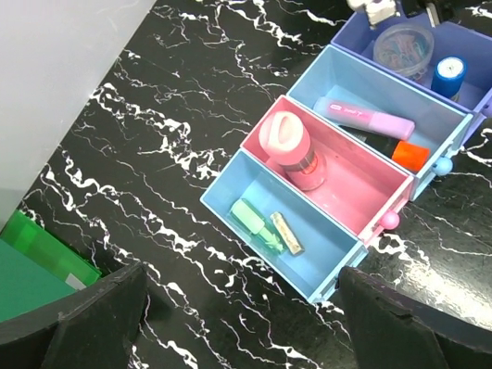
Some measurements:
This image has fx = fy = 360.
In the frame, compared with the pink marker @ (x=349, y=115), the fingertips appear lower.
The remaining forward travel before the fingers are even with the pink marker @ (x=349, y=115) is 29 centimetres.
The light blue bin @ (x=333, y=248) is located 27 centimetres from the end effector's fingertips.
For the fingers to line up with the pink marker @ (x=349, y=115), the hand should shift 12 centimetres right.
